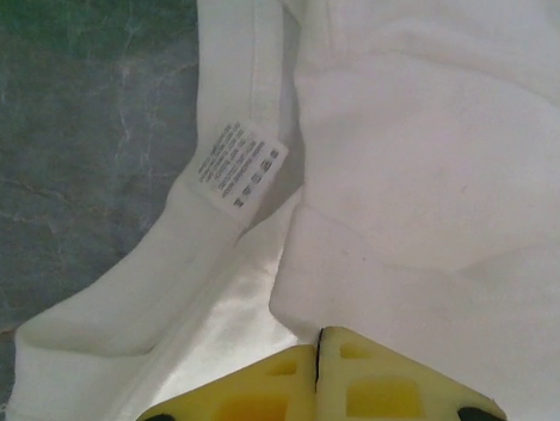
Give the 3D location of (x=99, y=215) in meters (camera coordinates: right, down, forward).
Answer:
(-0.061, 0.002, 0.165)

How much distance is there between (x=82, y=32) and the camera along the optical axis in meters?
0.16

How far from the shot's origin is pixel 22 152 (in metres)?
0.16

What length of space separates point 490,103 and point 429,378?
0.12 metres

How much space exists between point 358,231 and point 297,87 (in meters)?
0.05

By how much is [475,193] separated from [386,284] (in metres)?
0.05

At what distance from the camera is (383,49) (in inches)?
6.18

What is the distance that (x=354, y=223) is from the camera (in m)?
0.16

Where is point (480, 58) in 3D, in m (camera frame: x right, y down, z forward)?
(0.072, -0.055, 0.161)

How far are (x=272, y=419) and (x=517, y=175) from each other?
0.13 meters

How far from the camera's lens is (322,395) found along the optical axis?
0.07 m

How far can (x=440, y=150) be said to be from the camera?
0.16m

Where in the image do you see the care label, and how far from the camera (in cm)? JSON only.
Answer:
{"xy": [240, 164], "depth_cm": 15.9}

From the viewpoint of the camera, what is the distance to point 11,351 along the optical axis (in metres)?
0.17

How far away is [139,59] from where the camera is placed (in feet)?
0.54
